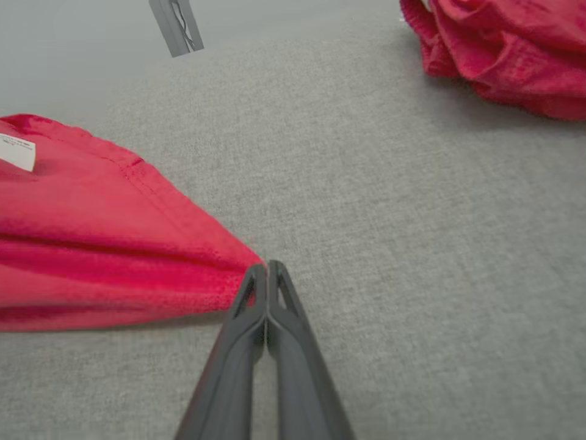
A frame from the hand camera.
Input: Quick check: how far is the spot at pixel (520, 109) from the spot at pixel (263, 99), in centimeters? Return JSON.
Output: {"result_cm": 14.4}
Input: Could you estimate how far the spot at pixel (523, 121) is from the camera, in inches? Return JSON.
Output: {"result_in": 6.3}
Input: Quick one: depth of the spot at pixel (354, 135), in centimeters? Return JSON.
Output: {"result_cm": 16.9}
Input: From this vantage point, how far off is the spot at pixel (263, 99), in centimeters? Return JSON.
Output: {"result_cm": 20.7}
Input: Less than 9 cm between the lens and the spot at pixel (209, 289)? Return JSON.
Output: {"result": false}
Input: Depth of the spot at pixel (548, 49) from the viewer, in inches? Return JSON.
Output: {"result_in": 5.4}
